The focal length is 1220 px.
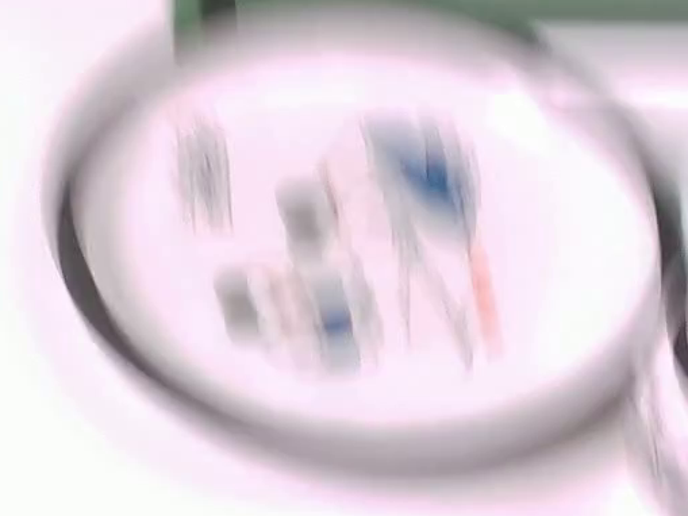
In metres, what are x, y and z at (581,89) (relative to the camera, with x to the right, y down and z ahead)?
(0.090, -0.063, 0.477)

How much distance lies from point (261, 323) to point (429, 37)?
0.150m

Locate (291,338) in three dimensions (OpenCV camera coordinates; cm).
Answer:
(-1.6, 2.4, 37.0)

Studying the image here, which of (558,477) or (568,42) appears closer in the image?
(558,477)

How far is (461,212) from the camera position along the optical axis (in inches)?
16.30

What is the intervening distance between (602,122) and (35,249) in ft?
0.680

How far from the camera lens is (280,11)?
48.8cm

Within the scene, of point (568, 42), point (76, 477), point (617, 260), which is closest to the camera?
point (76, 477)

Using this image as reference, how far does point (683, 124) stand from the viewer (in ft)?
1.560

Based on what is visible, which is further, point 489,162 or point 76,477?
point 489,162

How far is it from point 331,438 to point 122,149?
12.1 cm

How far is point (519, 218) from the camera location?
16.30 inches

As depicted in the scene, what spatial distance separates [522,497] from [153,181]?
15.6 cm

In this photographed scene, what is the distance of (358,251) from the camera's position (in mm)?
398

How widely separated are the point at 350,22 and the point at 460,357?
0.537 feet

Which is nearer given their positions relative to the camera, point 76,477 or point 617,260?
point 76,477

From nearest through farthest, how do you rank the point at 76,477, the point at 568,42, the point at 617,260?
the point at 76,477 < the point at 617,260 < the point at 568,42

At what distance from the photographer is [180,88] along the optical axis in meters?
0.443

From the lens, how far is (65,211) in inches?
14.64

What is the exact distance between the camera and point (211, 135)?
0.417 m

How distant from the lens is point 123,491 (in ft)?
1.089

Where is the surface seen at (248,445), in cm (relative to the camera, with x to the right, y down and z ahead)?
(-2.7, 5.3, 34.0)

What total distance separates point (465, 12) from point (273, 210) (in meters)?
0.150
